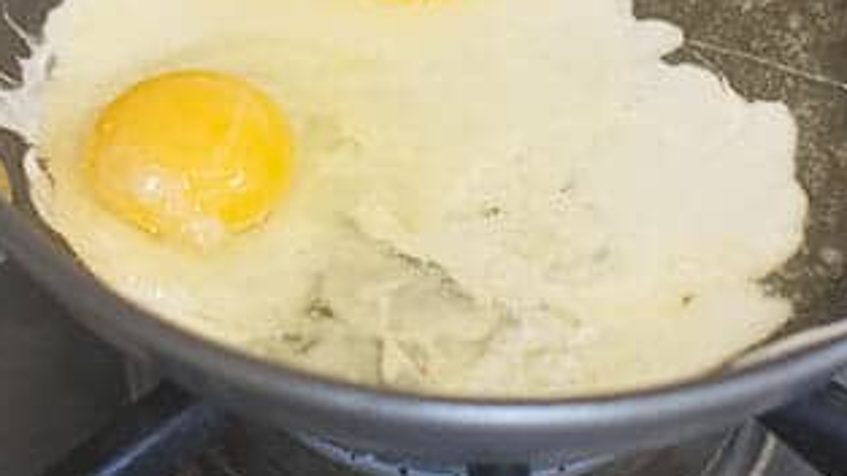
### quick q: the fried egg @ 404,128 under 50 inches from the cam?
Yes.

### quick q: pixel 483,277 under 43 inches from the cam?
Yes.

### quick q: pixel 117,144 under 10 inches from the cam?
No.

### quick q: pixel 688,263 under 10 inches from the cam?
No.

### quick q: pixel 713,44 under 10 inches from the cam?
No.

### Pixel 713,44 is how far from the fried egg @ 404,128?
~6.1 centimeters.

